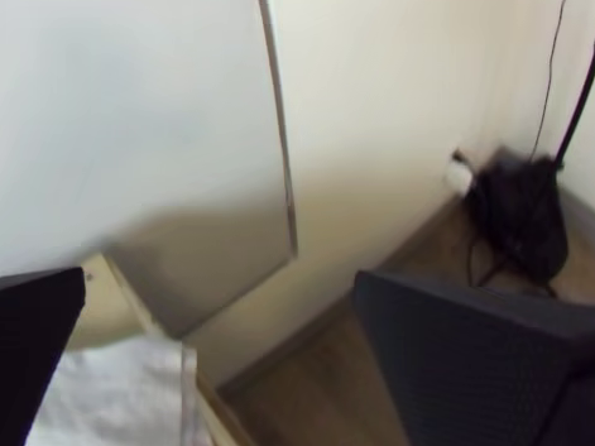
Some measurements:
farther object (the spot at pixel 474,193 | the shirt at pixel 114,437): spot at pixel 474,193
the spot at pixel 42,241 camera range (centimetres): 40.2
the spot at pixel 373,0 distance to camera (centimetres): 51.9
depth gap the spot at pixel 363,377 vs the spot at pixel 420,355 (centimetres): 106.9
the spot at pixel 224,358 depth (from camera) (centimetres): 90.8
lens-to-spot at pixel 269,298 distance (centimetres): 85.0
